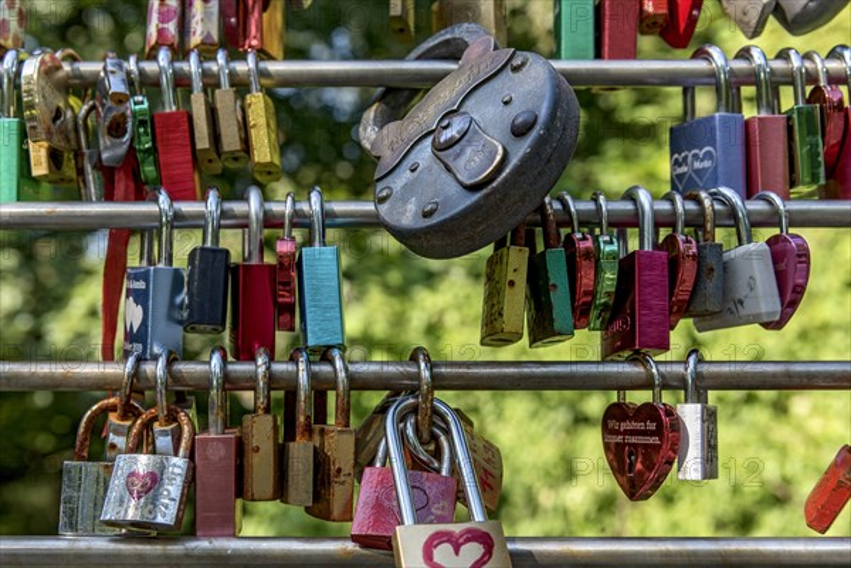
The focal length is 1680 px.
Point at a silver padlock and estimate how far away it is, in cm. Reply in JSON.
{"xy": [743, 276], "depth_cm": 74.7}
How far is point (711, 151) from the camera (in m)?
0.800
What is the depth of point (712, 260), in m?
0.746
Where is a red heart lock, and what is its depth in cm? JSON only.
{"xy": [640, 445], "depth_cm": 74.2}
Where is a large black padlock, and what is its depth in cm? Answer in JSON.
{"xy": [468, 144], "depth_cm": 69.7}
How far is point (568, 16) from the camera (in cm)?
81.8
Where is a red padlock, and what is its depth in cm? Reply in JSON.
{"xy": [173, 137], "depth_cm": 79.8}
